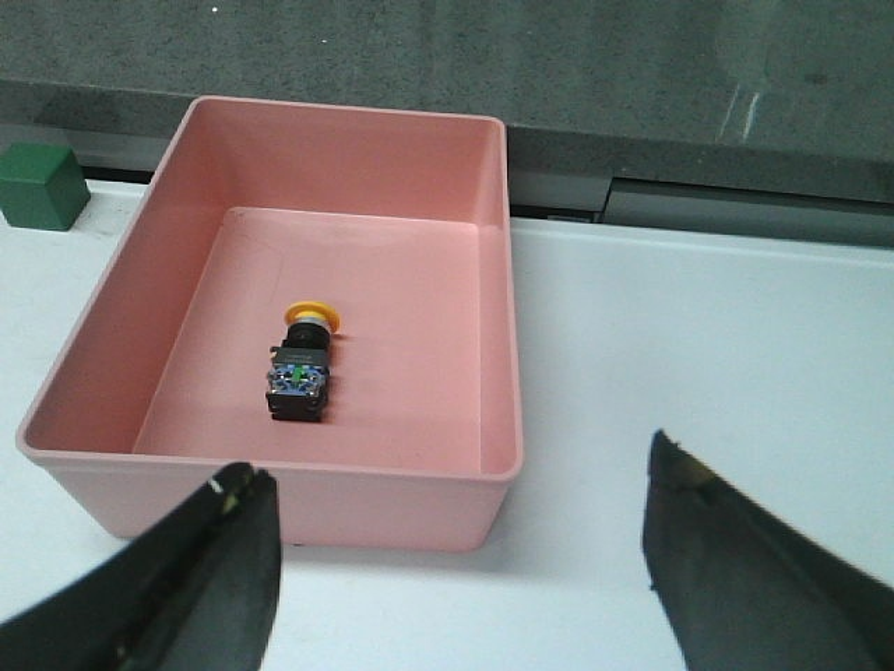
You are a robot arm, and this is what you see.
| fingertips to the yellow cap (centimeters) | 37.3 |
